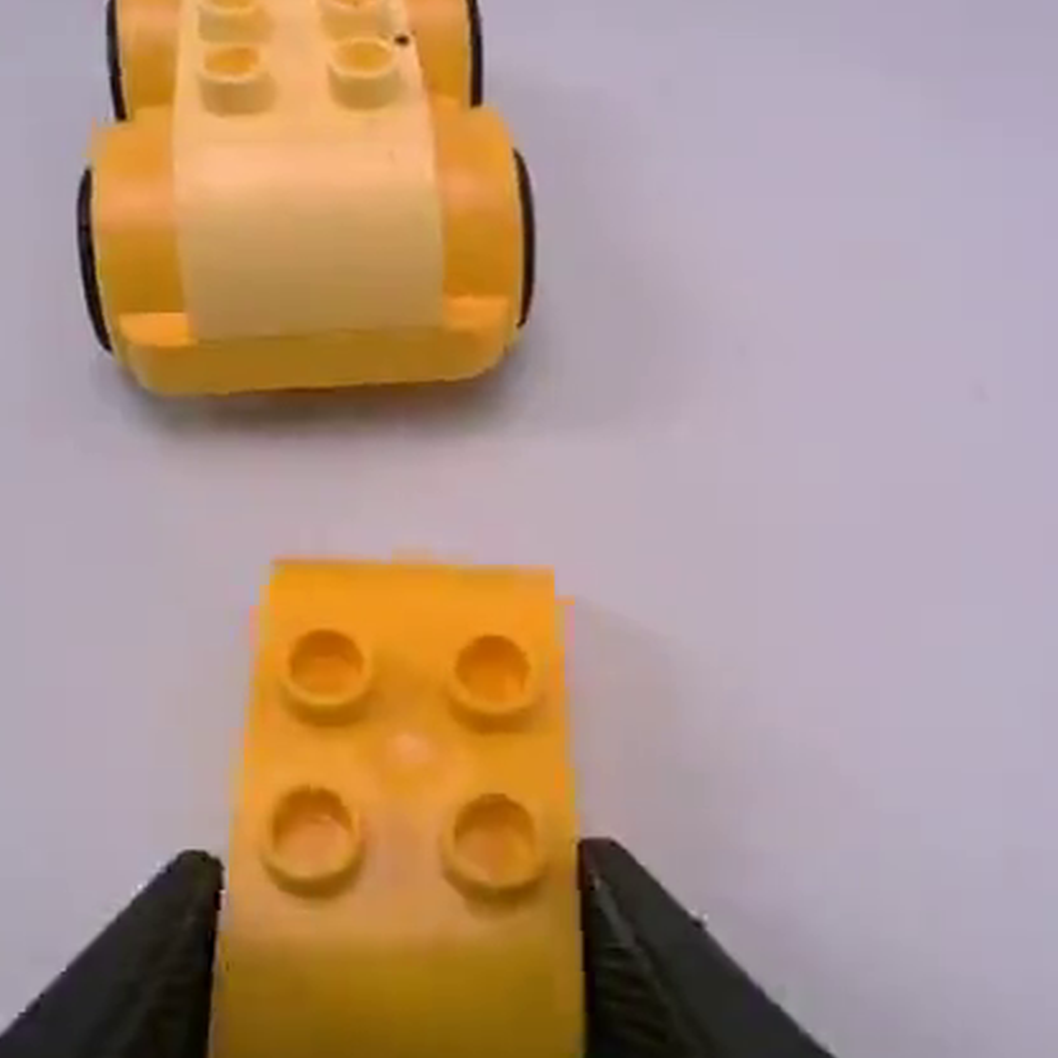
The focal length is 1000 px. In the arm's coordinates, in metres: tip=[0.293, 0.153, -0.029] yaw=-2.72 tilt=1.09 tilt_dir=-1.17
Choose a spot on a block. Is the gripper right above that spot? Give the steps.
Block: at (405, 738)
Where the gripper would land: (402, 901)
Error right in the image: about 0.000 m
Error up in the image: about 0.011 m
Image right, in the arm's axes = (cos(yaw), sin(yaw)) = (cos(-2.72), sin(-2.72)) = (-0.912, -0.409)
Image up, in the arm's axes = (-sin(yaw), cos(yaw)) = (0.409, -0.912)
Move = error right * image right + error up * image up = 0.000 * (-0.912, -0.409) + 0.011 * (0.409, -0.912) = (0.004, -0.010) m
Target = tip + move = (0.293, 0.153) + (0.004, -0.010) = (0.297, 0.143) m
Distance to move = sqrt(0.004^2 + (-0.010)^2) = 0.011 m
Lined up (within 0.02 m)? 0.011 < 0.02, so yes
